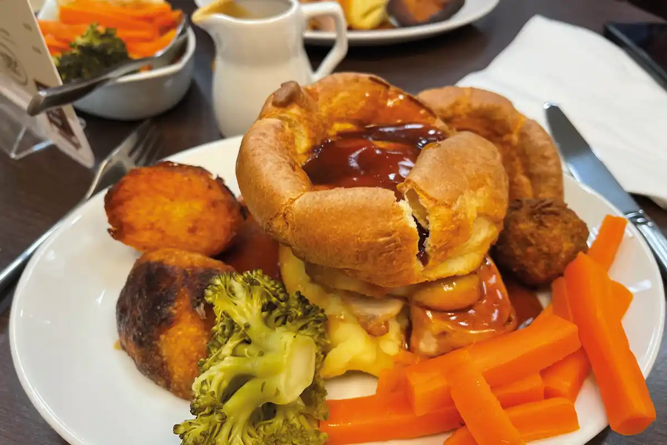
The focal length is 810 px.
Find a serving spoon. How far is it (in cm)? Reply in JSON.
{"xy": [106, 76], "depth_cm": 53.8}
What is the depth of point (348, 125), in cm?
46.0
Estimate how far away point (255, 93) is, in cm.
56.1
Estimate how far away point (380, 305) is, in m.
0.413
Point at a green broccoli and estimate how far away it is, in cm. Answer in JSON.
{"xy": [90, 54], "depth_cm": 59.8}
